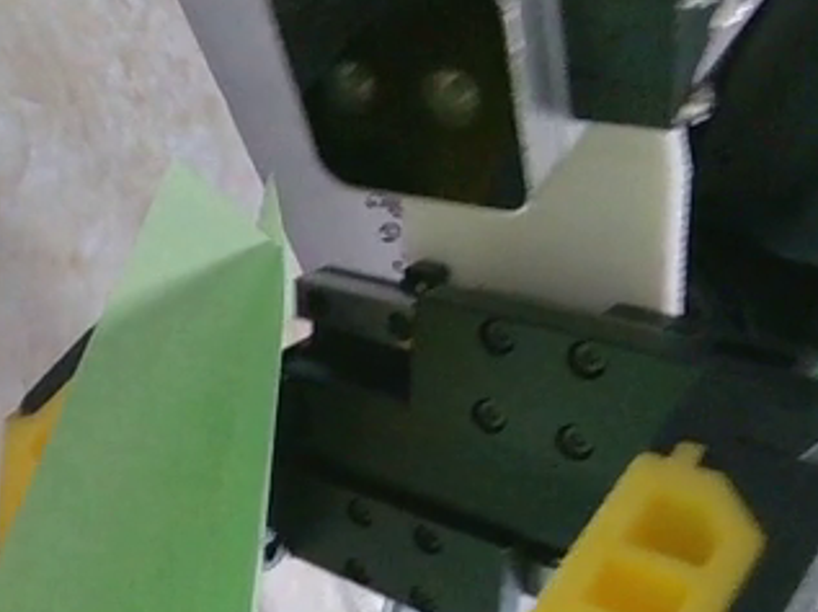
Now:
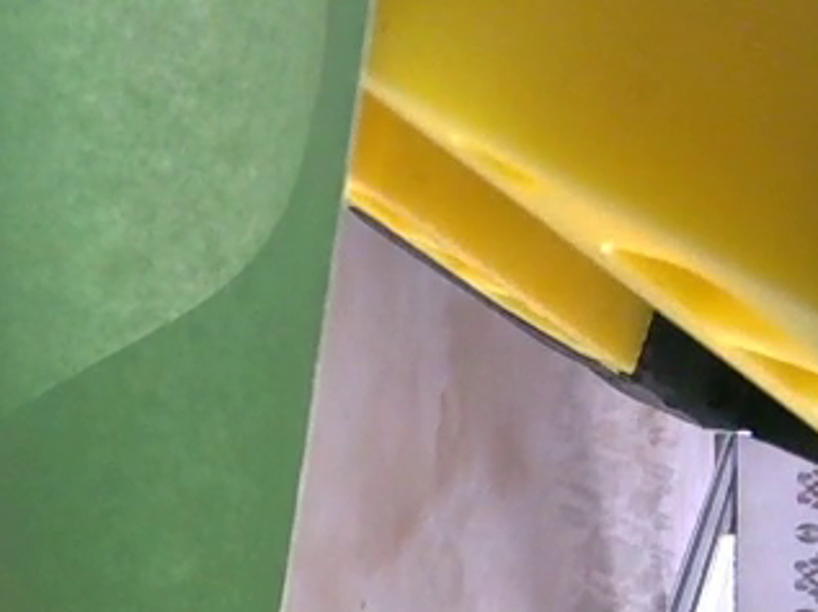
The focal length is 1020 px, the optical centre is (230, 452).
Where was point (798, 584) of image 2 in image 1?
hidden
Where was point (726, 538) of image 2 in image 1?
hidden
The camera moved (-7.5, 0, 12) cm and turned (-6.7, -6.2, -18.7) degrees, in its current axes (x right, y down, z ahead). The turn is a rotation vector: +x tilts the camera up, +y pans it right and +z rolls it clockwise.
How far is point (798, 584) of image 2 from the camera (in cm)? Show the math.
Same point in image 1: hidden, so can't triangulate
Estimated depth ≈ 61.9 cm
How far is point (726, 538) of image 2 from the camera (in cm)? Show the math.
Same point in image 1: hidden, so can't triangulate
Estimated depth ≈ 59.4 cm
